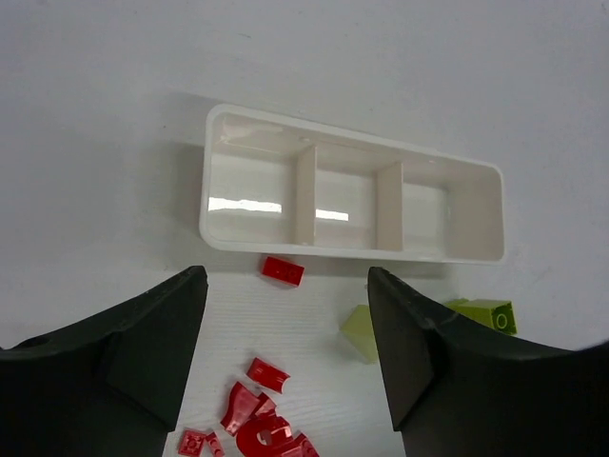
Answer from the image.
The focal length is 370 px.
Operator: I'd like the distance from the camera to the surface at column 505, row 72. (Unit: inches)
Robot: 18.8 inches
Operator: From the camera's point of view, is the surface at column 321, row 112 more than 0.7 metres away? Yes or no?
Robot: no
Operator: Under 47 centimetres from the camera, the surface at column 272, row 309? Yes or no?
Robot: yes
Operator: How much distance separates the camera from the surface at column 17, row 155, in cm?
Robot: 24.6 centimetres
